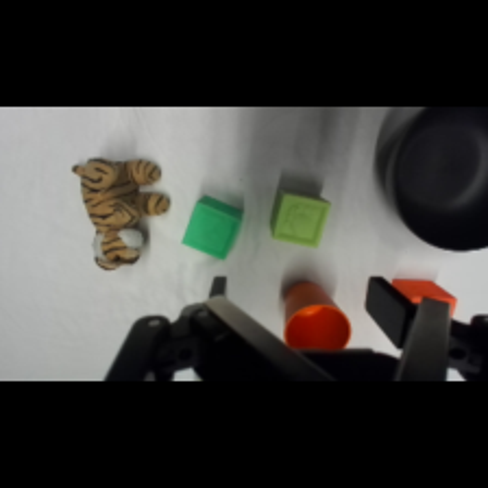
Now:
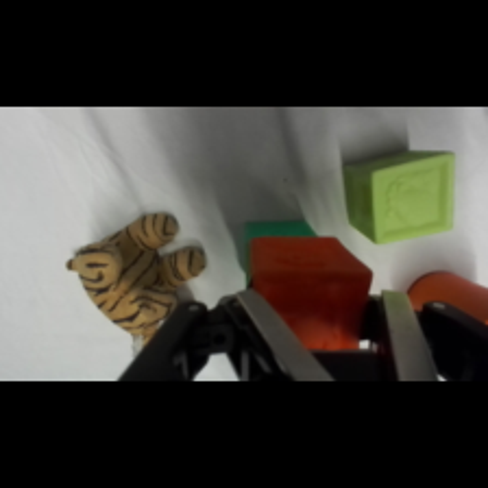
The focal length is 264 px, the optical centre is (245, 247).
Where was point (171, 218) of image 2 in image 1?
[157, 169]
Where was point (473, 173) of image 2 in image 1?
[351, 227]
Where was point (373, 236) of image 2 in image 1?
[273, 233]
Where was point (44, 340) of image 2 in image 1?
[23, 215]
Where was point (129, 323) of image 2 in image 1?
[101, 220]
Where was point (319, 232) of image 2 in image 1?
[246, 221]
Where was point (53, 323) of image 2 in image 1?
[37, 205]
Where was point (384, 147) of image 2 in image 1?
[306, 187]
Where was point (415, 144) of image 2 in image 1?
[324, 195]
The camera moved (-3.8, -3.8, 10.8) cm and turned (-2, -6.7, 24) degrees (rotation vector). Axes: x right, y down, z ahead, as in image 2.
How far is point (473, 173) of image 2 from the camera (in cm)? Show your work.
In image 1: (351, 227)
Lens distortion: small
Without the rotation = (351, 227) rotated by (2, 6.7, -24) degrees = (368, 166)
Disparity in x = 368 − 473 = -105 px
Pixels from centre = 368 − 245 = 123 px
Depth = (focal length × move right − pixels from centre × move ahead) / disparity = (264 × (-3.8) − 123 × 10.8) / (-105) = (-1003.2 − 1328.4) / (-105) = -2331.6 / (-105) = 22.2 cm
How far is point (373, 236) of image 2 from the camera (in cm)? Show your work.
In image 1: (273, 233)
Lens distortion: small
Without the rotation = (273, 233) rotated by (2, 6.7, -24) degrees = (294, 207)
Disparity in x = 294 − 373 = -79 px
Pixels from centre = 294 − 245 = 49 px
Depth = (focal length × move right − pixels from centre × move ahead) / disparity = (264 × (-3.8) − 49 × 10.8) / (-79) = (-1003.2 − 529.2) / (-79) = -1532.4 / (-79) = 19.4 cm
